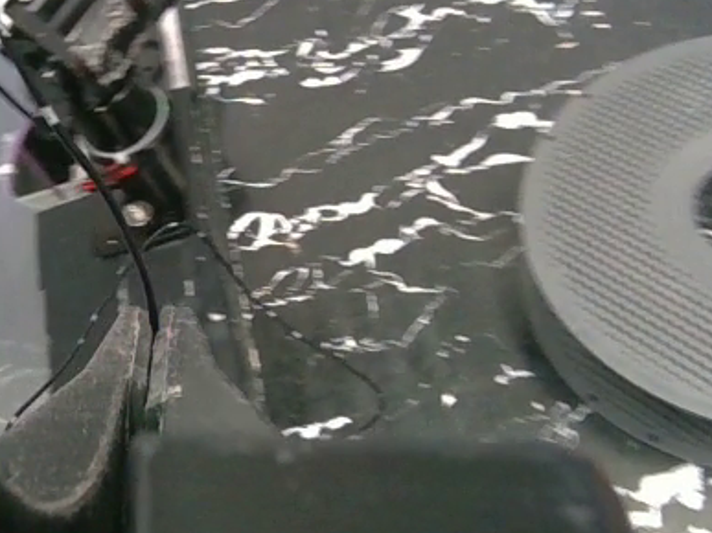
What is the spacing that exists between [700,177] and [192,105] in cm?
32.3

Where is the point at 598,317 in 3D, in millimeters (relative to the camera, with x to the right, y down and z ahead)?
(102, 21, 372)

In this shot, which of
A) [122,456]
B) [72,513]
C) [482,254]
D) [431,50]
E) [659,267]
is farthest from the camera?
[431,50]

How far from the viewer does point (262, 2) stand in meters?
0.590

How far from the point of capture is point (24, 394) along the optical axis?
472 millimetres

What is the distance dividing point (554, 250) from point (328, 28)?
263mm

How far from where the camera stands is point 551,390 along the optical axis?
42.7 cm

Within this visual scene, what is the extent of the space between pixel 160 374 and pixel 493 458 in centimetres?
7.7

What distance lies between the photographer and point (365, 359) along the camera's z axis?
0.449 metres

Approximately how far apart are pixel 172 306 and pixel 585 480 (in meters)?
0.468

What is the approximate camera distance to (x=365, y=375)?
44.5cm

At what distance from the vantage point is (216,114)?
0.549m

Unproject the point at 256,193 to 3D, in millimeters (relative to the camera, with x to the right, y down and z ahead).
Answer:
(-65, -47, 513)

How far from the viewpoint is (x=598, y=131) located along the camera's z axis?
41.3 centimetres

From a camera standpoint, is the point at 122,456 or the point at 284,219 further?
the point at 284,219

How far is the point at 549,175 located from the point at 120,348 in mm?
321

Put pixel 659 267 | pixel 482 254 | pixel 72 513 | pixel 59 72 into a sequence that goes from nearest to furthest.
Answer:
pixel 72 513 < pixel 659 267 < pixel 59 72 < pixel 482 254

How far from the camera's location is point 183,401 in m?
0.094

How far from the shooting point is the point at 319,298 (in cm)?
47.1

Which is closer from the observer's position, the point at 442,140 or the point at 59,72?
the point at 59,72

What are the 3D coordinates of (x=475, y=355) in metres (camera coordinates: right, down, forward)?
(0.060, 0.046, 0.441)

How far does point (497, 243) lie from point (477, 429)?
106 millimetres
